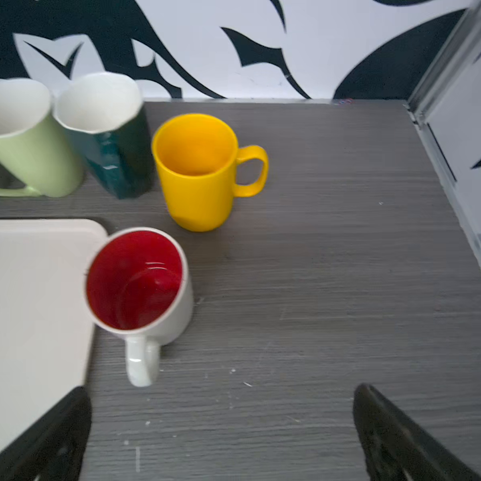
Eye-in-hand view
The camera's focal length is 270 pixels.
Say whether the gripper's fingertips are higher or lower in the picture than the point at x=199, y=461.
higher
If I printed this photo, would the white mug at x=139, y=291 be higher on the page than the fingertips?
yes
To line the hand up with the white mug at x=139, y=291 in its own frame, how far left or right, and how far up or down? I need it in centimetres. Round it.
left: 9 centimetres; down: 8 centimetres
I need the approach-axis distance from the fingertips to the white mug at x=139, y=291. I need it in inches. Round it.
roughly 7 inches
